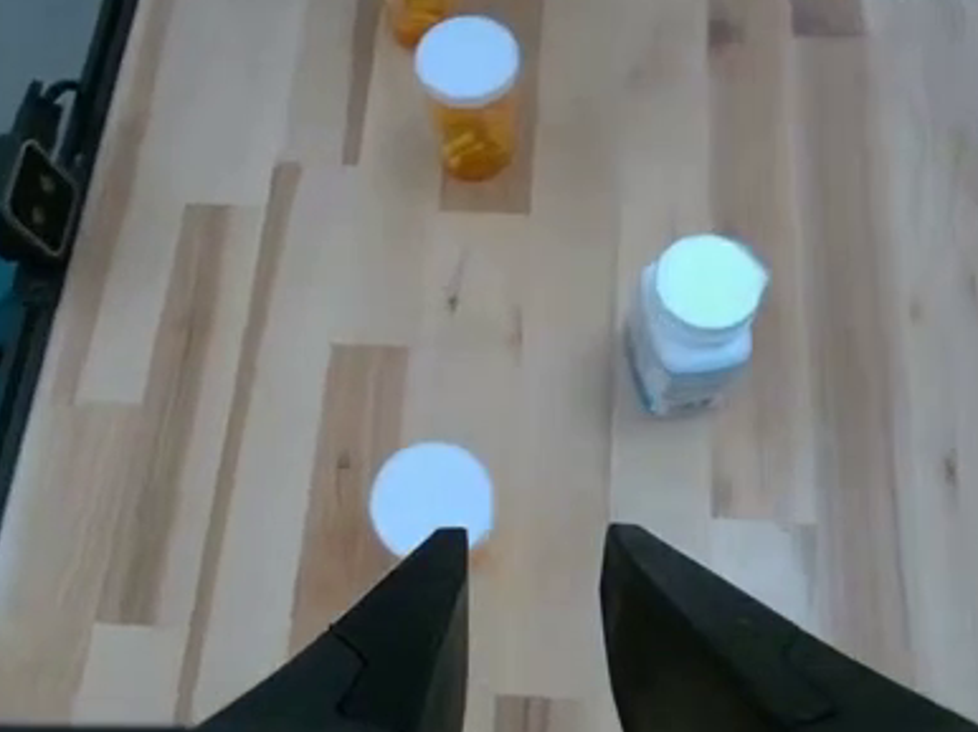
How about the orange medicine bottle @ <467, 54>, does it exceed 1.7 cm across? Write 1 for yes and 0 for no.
1

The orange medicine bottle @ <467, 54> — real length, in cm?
7.5 cm

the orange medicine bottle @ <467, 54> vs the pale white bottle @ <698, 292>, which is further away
The orange medicine bottle

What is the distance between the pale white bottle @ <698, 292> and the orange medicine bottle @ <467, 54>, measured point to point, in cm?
15.6 cm

